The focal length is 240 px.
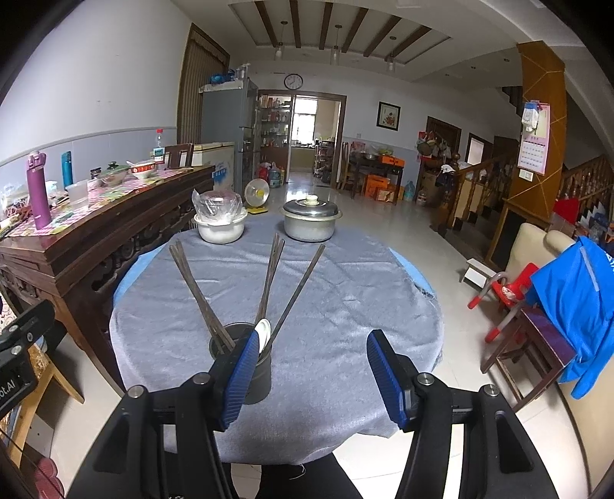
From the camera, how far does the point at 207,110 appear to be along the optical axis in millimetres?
2424

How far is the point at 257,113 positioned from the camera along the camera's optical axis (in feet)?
11.424

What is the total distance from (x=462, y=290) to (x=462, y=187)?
1817 mm

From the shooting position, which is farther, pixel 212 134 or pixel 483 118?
pixel 483 118

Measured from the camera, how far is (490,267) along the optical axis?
1.891 m

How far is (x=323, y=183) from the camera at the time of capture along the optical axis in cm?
508.4

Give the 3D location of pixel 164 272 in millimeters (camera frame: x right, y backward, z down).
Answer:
(-400, -556, 5)

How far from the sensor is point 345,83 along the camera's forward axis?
12.008 ft

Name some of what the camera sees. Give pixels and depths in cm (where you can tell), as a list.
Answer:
- white spoon (264, 334)
- grey cloth (330, 292): 56.8 cm
- white bowl (221, 227): 68.7 cm
- lidded metal pot (310, 221): 75.4 cm
- dark cup (260, 380): 28.3 cm

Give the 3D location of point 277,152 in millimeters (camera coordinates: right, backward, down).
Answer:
(-713, -4468, -2465)

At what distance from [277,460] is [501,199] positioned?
4.162 metres

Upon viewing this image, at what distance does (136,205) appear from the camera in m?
0.539

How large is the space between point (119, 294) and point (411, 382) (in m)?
0.643

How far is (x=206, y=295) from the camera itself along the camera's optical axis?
1.661ft

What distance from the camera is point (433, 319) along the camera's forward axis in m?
0.506

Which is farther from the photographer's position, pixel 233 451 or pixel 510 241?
pixel 510 241

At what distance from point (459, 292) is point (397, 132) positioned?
403.9 cm

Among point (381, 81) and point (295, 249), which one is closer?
point (295, 249)
